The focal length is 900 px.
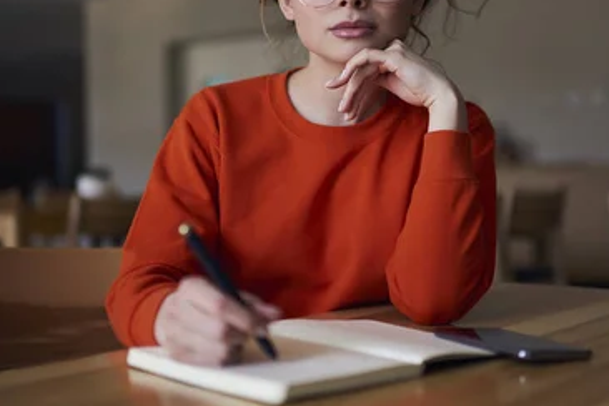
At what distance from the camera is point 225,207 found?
3.77 feet

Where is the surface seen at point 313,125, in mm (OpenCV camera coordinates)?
(13, -105, 1212)

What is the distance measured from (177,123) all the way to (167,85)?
25.0ft

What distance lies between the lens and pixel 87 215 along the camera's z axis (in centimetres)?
328

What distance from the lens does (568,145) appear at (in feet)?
20.2

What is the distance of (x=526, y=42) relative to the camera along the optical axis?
6.32m

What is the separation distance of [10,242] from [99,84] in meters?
6.19

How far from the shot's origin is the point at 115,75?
29.7ft

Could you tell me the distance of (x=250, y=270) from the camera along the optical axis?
1.15 meters

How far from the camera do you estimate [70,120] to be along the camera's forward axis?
52.8 ft

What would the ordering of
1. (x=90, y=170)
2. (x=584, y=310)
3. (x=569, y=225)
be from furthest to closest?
1. (x=90, y=170)
2. (x=569, y=225)
3. (x=584, y=310)

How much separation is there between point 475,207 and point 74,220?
2.42 meters

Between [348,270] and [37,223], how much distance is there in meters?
2.60

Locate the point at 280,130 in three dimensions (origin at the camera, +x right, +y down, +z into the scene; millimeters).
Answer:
(-32, -98, 1209)

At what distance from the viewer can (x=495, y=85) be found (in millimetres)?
6504

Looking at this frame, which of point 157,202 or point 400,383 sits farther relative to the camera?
point 157,202

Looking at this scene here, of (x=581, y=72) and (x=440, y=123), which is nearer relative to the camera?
(x=440, y=123)

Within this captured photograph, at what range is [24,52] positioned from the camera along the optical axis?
1238 cm

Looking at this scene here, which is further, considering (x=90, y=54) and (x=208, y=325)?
(x=90, y=54)

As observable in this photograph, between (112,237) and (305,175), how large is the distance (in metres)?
2.39

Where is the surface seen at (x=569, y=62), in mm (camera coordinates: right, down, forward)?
(1841, -975, 6141)

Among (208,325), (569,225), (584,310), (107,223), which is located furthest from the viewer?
(569,225)

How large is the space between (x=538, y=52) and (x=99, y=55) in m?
4.78
